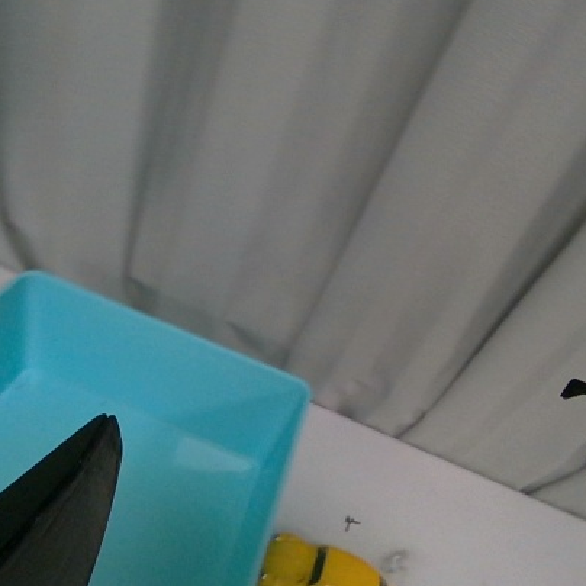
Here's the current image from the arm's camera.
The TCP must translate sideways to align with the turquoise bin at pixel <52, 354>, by 20.8 cm left.
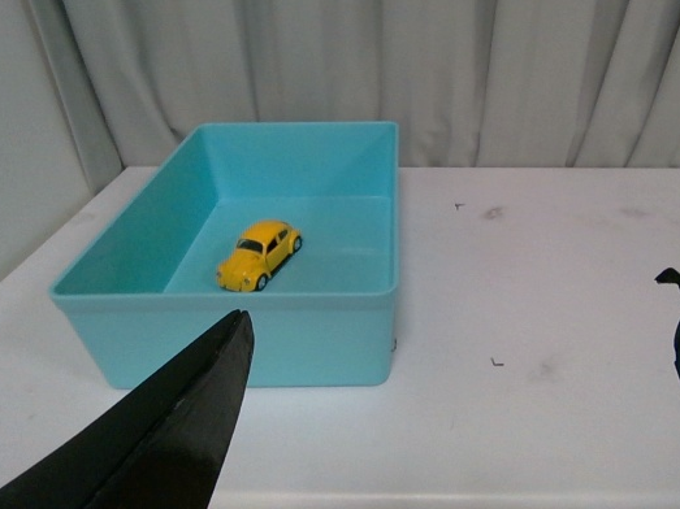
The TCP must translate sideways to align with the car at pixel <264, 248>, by 14.2 cm left.
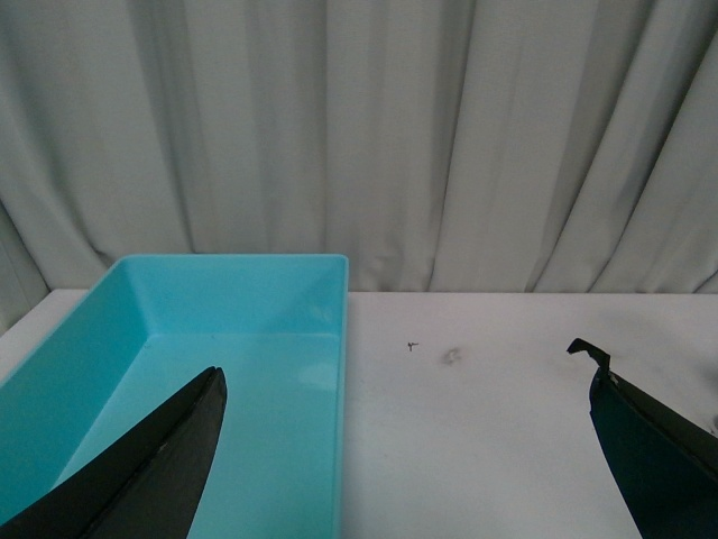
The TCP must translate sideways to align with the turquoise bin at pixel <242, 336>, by 14.3 cm left.
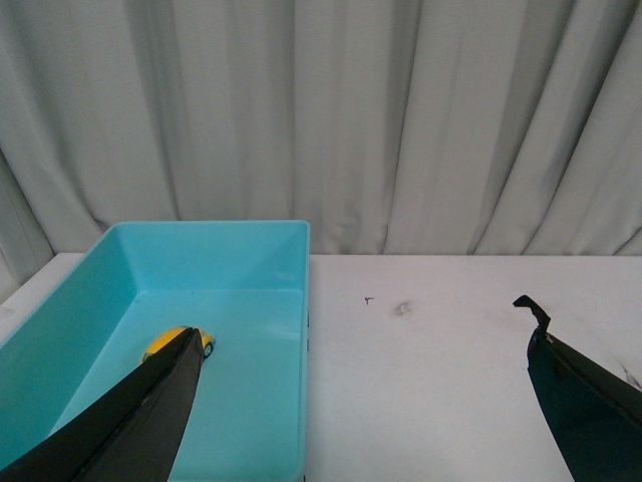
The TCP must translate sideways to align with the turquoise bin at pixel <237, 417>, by 8.6 cm left.
